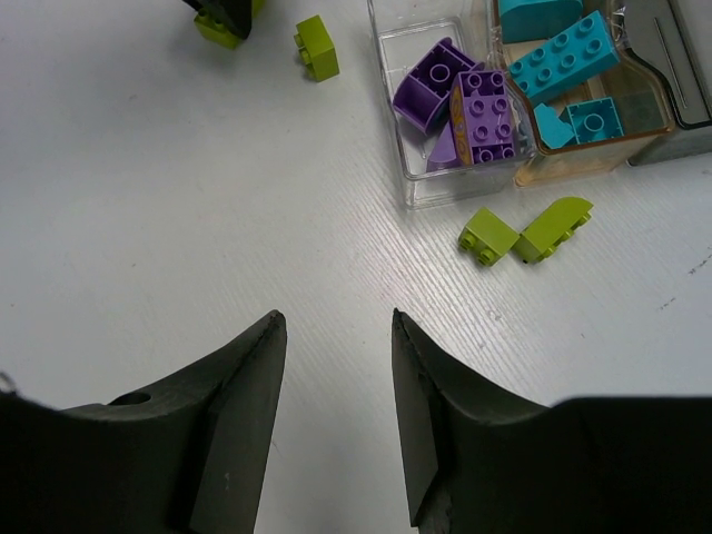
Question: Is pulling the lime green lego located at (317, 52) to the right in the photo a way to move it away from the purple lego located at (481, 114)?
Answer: No.

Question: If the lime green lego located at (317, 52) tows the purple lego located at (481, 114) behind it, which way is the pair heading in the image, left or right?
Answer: Left.

